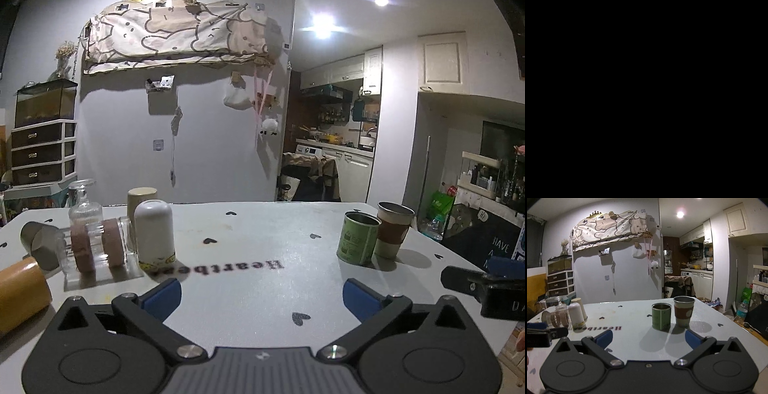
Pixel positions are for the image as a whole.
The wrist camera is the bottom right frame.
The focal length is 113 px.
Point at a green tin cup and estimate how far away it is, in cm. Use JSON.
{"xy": [661, 316], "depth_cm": 38.0}
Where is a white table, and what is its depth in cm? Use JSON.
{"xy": [632, 318], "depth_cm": 50.0}
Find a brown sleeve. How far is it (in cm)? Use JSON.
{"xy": [684, 313], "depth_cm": 38.4}
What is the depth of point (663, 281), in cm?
135.7
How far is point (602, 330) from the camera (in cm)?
40.2
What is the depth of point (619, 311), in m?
0.59
